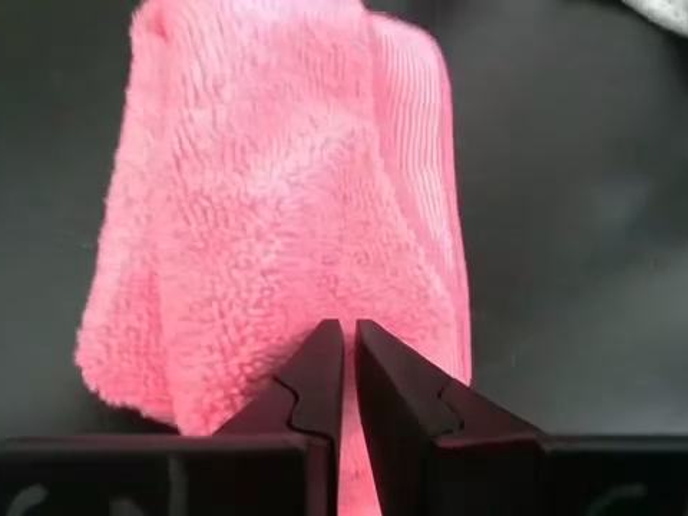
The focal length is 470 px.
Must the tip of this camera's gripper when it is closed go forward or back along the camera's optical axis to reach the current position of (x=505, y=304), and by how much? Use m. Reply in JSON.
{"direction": "forward", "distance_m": 0.069}

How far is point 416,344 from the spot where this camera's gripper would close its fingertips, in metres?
0.017

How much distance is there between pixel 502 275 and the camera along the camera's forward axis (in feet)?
0.596

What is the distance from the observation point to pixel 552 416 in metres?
0.174

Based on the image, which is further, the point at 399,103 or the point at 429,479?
the point at 399,103

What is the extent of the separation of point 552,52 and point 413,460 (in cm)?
22.8

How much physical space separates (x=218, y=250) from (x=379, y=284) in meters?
0.040

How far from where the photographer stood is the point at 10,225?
119 millimetres

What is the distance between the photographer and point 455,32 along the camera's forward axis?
209mm

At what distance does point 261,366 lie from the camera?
0.101m

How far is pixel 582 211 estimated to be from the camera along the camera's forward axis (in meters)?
0.209

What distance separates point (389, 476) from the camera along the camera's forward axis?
79 millimetres

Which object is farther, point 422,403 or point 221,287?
point 221,287

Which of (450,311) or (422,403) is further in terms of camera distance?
(450,311)

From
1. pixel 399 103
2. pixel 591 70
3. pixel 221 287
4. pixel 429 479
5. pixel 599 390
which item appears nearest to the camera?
pixel 429 479

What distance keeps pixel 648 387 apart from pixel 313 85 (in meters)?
0.181

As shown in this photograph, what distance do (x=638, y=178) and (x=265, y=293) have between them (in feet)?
0.683

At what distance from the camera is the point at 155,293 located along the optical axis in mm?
109

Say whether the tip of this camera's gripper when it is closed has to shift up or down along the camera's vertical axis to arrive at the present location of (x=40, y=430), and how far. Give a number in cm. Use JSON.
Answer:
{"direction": "down", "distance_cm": 2.3}

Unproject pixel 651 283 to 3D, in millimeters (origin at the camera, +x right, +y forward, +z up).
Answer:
(136, 215, -11)

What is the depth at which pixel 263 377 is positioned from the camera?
101mm

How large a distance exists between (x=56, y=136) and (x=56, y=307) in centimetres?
5.1

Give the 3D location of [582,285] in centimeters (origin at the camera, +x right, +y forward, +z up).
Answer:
(9.7, 19.7, -1.2)

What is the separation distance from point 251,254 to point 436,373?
0.161 feet

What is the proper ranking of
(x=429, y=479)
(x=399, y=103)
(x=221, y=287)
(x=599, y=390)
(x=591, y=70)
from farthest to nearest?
(x=591, y=70), (x=599, y=390), (x=399, y=103), (x=221, y=287), (x=429, y=479)

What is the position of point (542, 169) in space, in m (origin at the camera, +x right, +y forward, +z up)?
(0.085, 0.206, 0.038)

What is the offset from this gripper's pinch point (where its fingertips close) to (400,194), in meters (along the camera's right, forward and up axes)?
(0.014, 0.017, 0.037)
